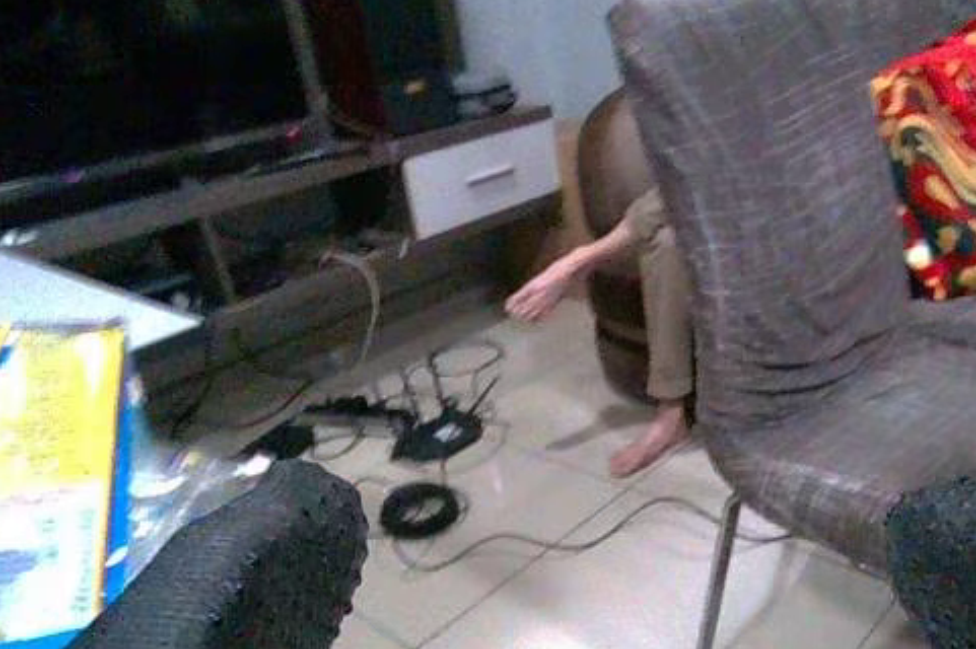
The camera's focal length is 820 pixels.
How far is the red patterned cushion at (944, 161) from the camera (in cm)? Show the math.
Actual size ≈ 34.9 cm
Endpoints: (944, 39), (944, 299)
Size in the image = 299 − 39 = 260 px
Depth = focal length × actual size / size in the image = 820 × 34.9 / 260 = 110.1 cm
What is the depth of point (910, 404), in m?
0.905
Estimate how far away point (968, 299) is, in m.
1.113
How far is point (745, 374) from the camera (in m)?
0.872
